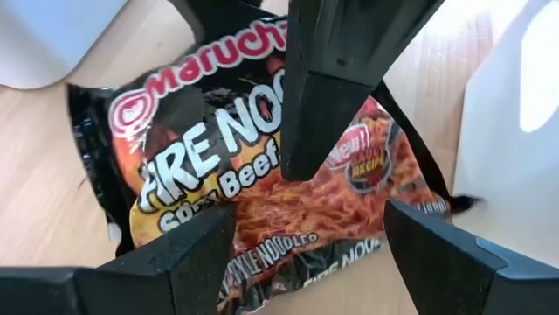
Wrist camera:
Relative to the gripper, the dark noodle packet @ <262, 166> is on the left.
